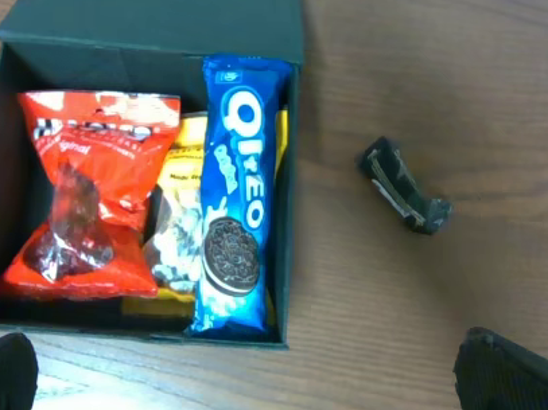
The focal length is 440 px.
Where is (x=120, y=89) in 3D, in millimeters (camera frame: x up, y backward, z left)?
(86, -316, 114)

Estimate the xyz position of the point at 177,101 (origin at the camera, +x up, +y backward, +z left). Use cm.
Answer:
(7.2, -30.1, 6.8)

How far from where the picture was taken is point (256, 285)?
25.4cm

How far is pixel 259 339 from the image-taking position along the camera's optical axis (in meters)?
0.252

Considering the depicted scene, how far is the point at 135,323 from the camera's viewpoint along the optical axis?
11.50 inches

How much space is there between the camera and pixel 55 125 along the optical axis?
11.64 inches

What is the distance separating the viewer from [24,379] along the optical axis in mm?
88

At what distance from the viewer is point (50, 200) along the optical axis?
0.323m

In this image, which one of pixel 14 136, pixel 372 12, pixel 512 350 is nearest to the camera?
pixel 512 350

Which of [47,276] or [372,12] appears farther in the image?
[372,12]

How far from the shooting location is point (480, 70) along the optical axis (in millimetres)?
401

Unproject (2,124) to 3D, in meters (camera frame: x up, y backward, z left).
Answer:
(0.053, -0.271, 0.177)

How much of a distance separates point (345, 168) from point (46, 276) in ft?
0.777

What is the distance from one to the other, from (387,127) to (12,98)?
0.945 ft

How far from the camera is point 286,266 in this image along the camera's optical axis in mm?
259

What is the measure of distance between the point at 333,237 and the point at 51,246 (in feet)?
0.672

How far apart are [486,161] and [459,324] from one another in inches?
5.45

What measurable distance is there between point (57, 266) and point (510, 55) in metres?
0.417

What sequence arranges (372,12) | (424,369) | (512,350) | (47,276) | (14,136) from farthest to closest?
(372,12)
(424,369)
(14,136)
(47,276)
(512,350)

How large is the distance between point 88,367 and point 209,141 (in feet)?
0.609

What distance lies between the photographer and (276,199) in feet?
0.958

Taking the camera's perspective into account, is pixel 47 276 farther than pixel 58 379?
No
